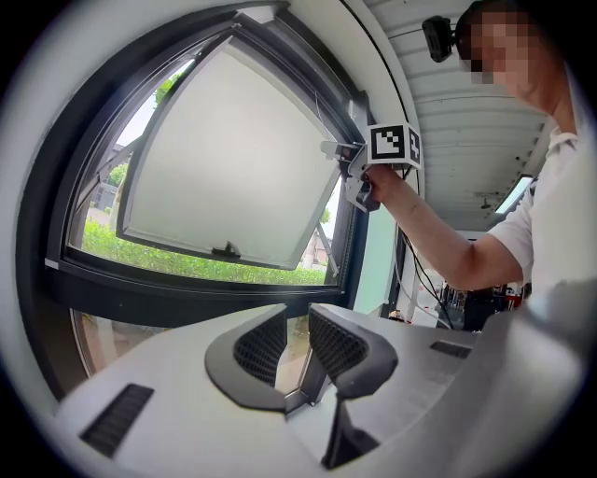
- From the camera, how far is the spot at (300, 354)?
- The camera is 0.618 meters from the spot at (300, 354).
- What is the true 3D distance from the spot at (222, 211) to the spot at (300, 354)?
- It comes to 0.787 meters.
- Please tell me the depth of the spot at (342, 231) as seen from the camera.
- The depth is 0.659 meters.
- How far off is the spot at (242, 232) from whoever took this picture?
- The spot at (242, 232) sits about 0.565 meters away.
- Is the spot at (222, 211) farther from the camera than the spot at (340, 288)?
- no
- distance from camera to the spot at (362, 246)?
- Somewhere near 0.609 meters.
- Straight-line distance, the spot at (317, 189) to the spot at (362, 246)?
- Looks like 0.379 meters.
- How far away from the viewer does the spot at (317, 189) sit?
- It's 0.737 meters away.
